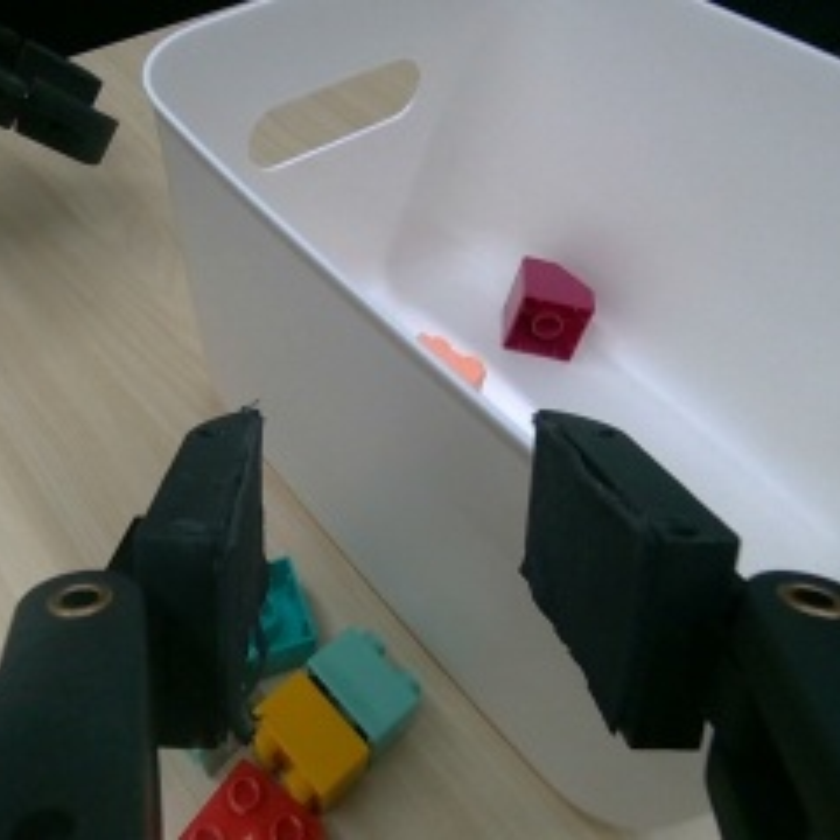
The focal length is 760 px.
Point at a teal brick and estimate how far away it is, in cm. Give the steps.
Pixel: (365, 684)
Opposite edges: (333, 642), (401, 722)
Size in the image = sqrt((401 - 333)**2 + (722 - 642)**2) = 105 px
Real size ~ 3.1 cm
Depth = focal length * real size / size in the image = 760 * 3.1 / 105 = 22.4 cm
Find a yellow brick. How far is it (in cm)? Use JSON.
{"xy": [309, 736], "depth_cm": 21.9}
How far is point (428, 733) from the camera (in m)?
0.25
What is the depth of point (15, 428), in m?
0.32
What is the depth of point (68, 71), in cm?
37.5
